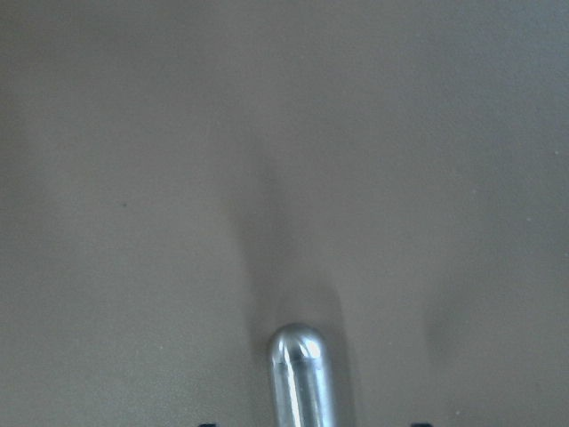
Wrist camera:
Estimate the distance that separates point (377, 28) and point (263, 231). Use meters.
0.087 m.
Depth of point (328, 89) from the viewer, in meters?
0.155 m.
In this picture, how far from the camera is point (400, 175), in meters?
0.160 m.
Judging from the image, how far is point (328, 89) from point (380, 215), in meters?
0.052 m.
What distance is point (499, 155) from the camera at, in meters?
0.158 m.
For this image, is point (380, 215) less than 0.2 m away from the camera?
Yes.
Report the point-to-point distance between point (400, 175) and point (310, 352). Use meters.
0.078 m.
